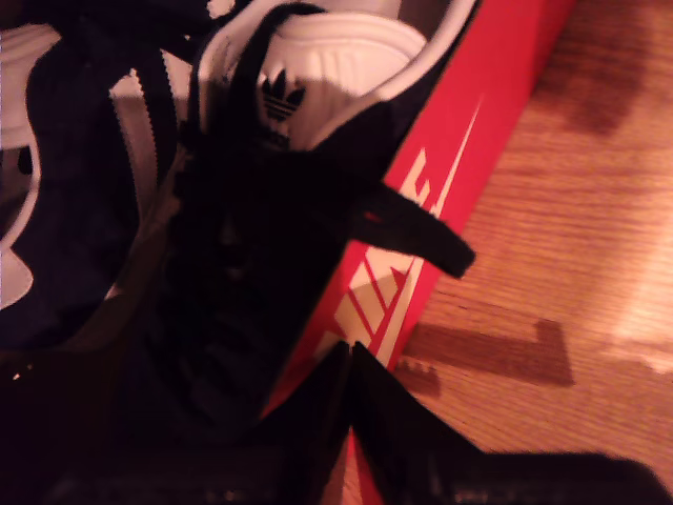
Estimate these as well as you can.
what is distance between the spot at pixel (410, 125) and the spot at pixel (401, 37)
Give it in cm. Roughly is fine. Approximately 3 cm.
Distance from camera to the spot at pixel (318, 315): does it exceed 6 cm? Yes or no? Yes.
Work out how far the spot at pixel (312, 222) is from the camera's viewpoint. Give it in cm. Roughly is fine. Approximately 11 cm.
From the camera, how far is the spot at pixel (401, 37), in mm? Approximately 124 mm.
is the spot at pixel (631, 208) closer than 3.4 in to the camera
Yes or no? No.
